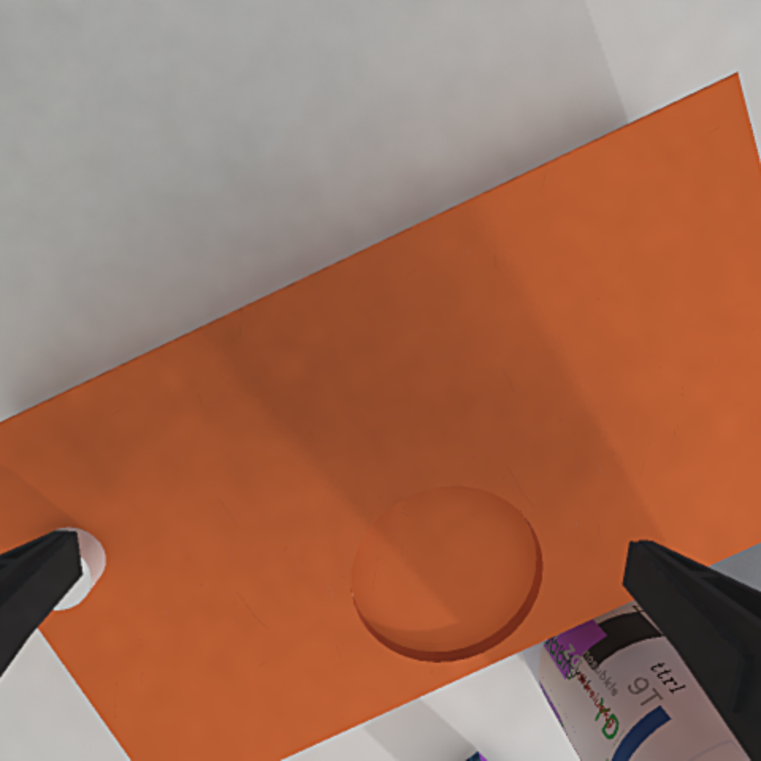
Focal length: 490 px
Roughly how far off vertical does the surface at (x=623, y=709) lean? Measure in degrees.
0 degrees
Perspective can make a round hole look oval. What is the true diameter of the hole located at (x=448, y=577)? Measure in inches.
2 in
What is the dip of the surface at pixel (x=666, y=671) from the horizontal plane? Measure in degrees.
90 degrees
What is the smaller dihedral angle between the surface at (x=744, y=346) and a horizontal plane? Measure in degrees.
0 degrees
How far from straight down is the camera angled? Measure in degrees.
14 degrees
